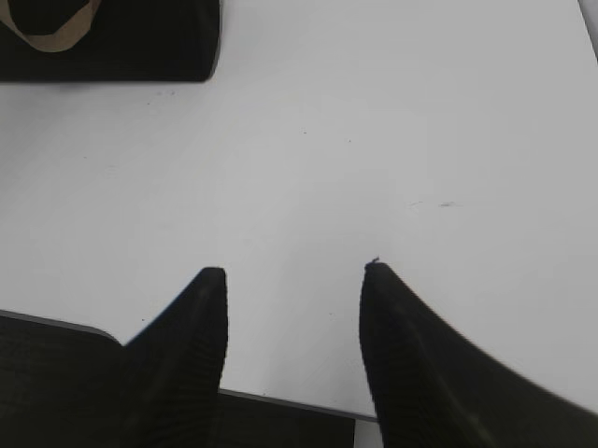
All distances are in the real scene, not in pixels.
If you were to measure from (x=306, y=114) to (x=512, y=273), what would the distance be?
226 millimetres

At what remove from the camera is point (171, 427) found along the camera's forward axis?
68mm

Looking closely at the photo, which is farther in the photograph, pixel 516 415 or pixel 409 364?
pixel 409 364

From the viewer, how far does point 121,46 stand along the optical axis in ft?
1.374

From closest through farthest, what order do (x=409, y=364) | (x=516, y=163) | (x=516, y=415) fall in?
(x=516, y=415), (x=409, y=364), (x=516, y=163)

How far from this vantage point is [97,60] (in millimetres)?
427

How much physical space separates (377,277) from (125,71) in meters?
0.405

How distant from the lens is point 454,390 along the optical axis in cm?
6.7

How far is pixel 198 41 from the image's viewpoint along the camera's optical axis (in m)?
0.424

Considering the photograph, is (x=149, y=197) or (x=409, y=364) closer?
(x=409, y=364)

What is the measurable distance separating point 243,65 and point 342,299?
264mm

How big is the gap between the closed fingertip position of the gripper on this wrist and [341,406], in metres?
0.210

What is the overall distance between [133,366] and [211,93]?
0.400 meters

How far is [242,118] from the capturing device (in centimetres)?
43.1

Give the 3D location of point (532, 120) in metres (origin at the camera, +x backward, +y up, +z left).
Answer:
(-0.444, 0.083, -0.222)

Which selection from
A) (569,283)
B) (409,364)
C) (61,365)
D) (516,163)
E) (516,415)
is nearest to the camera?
(516,415)

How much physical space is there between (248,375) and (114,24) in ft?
1.037

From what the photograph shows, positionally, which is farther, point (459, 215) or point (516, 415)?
point (459, 215)

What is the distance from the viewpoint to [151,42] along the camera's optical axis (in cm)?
41.9

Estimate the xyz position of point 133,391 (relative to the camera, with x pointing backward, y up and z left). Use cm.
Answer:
(-6.7, -2.7, 2.4)

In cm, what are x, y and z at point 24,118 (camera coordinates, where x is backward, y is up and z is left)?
(-42.0, 8.1, 25.1)

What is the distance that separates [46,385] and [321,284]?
194mm

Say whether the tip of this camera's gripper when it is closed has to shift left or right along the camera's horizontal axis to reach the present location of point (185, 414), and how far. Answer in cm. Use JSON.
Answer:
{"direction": "left", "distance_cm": 1.8}

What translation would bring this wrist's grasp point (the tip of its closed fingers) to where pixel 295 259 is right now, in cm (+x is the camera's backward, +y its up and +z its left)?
(-23.4, -1.6, 0.3)

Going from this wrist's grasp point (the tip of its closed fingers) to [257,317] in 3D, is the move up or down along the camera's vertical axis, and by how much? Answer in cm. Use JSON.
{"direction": "down", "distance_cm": 5.4}

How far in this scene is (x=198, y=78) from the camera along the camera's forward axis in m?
0.450

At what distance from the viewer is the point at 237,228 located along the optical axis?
36.8 cm
